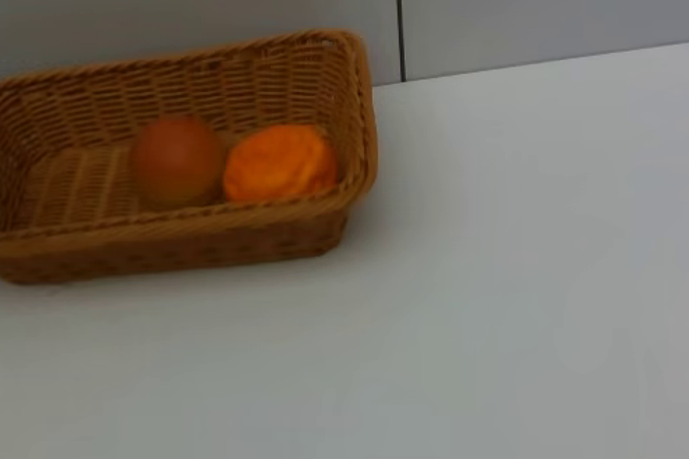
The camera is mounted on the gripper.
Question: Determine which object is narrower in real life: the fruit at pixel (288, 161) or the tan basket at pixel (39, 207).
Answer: fruit

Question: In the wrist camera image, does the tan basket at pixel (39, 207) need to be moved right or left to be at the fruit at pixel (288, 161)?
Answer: right

